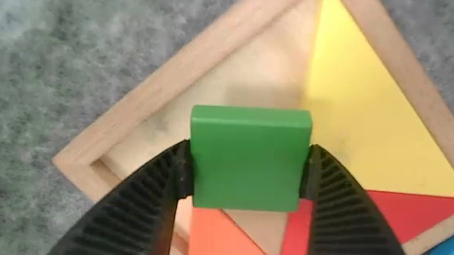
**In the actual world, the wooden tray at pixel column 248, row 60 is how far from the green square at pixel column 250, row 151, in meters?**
The distance of the wooden tray at pixel column 248, row 60 from the green square at pixel column 250, row 151 is about 0.034 meters.

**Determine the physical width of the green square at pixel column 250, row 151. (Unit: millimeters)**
The green square at pixel column 250, row 151 has a width of 36 millimeters.

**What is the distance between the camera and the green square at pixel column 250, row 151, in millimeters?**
From the lens, the green square at pixel column 250, row 151 is about 117 millimeters away.

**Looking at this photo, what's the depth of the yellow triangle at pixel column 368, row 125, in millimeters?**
Looking through the camera, the yellow triangle at pixel column 368, row 125 is about 136 millimeters away.

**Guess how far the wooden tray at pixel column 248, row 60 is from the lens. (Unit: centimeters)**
The depth of the wooden tray at pixel column 248, row 60 is 13.3 centimeters.

